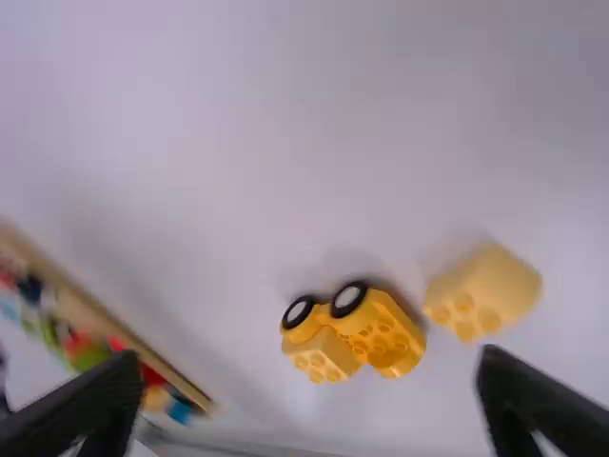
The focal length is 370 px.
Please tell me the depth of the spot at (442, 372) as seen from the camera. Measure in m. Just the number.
0.259
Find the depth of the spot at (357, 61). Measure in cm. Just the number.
15.6
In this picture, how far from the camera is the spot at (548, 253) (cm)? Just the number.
17.1
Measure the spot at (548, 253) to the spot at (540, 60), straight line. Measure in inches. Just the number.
3.4
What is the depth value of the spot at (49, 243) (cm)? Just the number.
41.8
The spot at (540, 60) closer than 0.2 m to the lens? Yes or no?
yes
